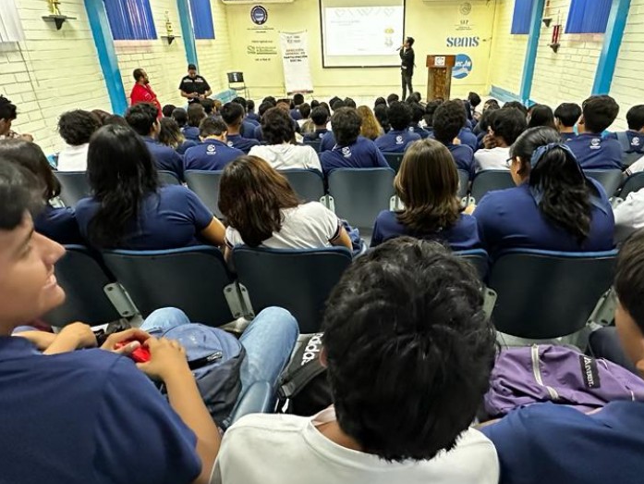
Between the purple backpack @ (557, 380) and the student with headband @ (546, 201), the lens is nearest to the purple backpack.
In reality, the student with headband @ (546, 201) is 15.0in wide.
